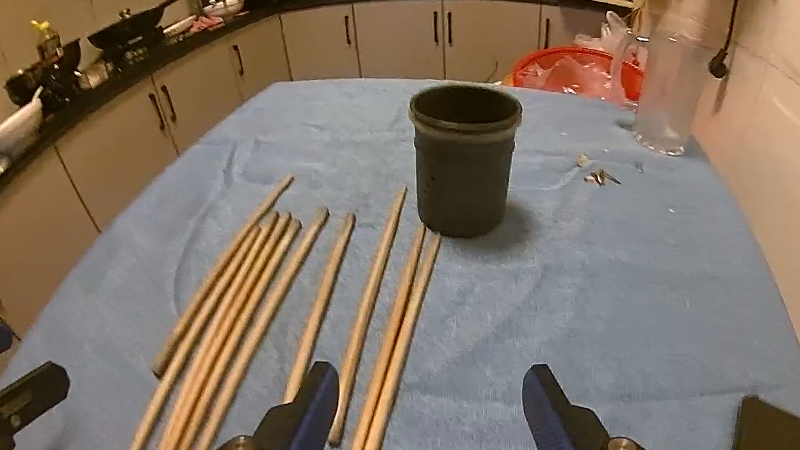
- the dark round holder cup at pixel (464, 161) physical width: 7 cm
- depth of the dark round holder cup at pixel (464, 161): 26 cm
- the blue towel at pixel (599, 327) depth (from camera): 25 cm
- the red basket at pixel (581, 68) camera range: 68 cm
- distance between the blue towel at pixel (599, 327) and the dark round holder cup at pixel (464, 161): 14 cm
